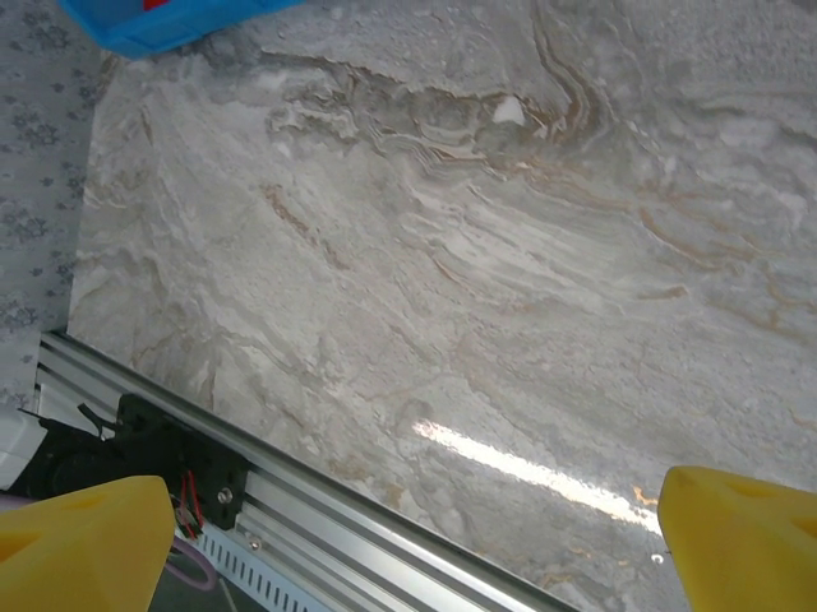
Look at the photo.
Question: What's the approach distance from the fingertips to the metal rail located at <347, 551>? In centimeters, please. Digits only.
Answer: 20

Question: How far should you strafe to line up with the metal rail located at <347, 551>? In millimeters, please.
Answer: left 50

